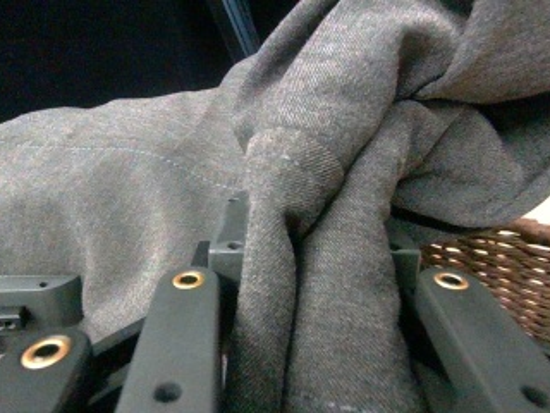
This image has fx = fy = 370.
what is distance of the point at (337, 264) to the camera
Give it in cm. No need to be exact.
7 centimetres.

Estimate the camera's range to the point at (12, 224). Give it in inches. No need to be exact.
5 inches.

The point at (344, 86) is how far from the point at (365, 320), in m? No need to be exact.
0.05 metres.

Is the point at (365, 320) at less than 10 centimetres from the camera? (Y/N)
Y.

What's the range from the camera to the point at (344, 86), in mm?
78 millimetres.

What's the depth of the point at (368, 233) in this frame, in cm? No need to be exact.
7 centimetres.

